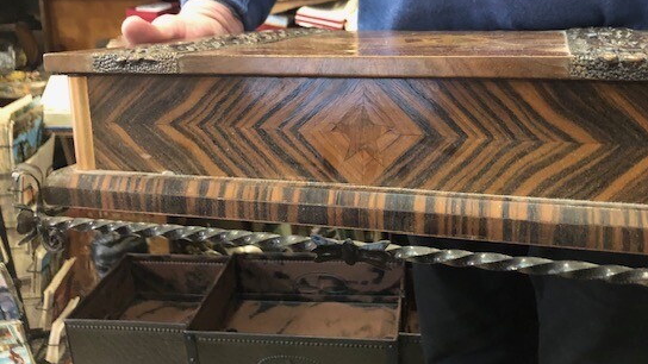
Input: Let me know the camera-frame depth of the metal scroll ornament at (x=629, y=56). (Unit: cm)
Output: About 50.3cm.
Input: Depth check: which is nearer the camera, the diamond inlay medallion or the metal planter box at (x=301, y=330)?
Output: The diamond inlay medallion, it seems.
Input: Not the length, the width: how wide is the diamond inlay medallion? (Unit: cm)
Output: 7.7cm, roughly.
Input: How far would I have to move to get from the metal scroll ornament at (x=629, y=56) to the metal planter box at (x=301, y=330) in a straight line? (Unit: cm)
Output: ~61.7cm
